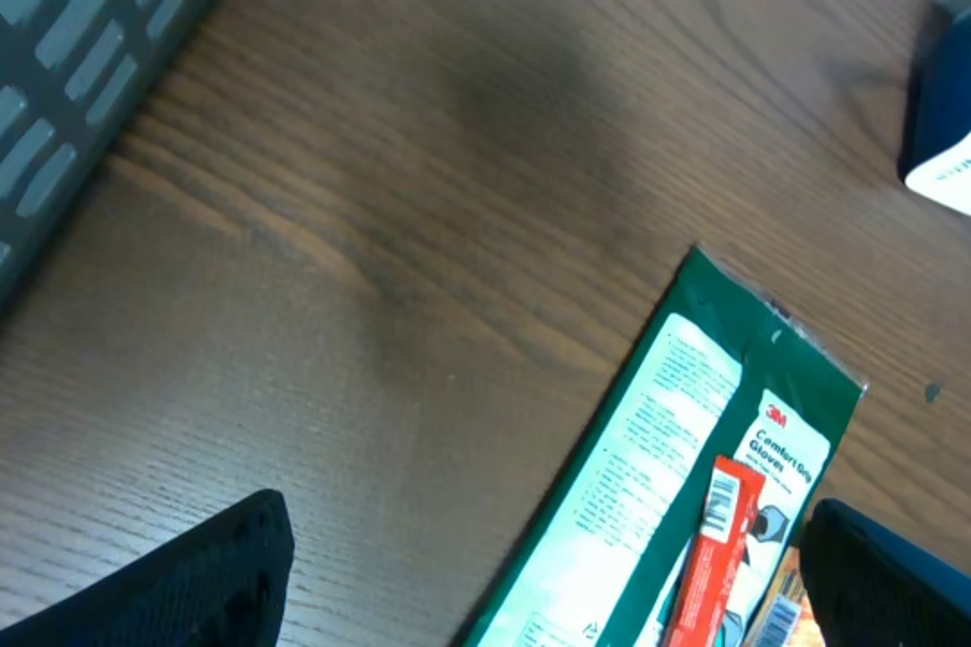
### If someone wants the gripper to back off from the green packet near [729, 387], which way, left or right, should they move it in the camera's view?
left

### If the arm reached for the image centre instead of the orange-edged packet near [736, 482], which way would it need to shift to reach the orange-edged packet near [736, 482], left or right?
right

### If the gripper moved right, as seen from its wrist camera, would that carry it toward the green packet near [729, 387]?
yes

